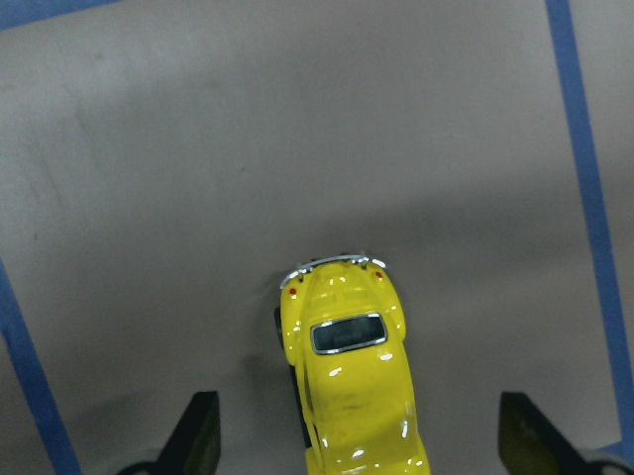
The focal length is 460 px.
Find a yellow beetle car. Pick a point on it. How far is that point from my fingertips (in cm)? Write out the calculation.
Where the fingertips would meet: pixel (355, 403), depth ≈ 16.0 cm
Yellow beetle car: pixel (340, 319), depth ≈ 15.5 cm
Forward = object depth - fingertip depth = 15.5 - 16.0 = -0.5 cm
Right of the fingertips ≈ -0.5 cm
Down from the fingertips ≈ -3.1 cm
Total distance = √(forward² + right² + down²) = √((-0.5)² + (-0.5)² + (-3.1)²) = 3.2 cm
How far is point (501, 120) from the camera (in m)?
0.179
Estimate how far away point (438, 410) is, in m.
0.194
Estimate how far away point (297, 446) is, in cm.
19.0
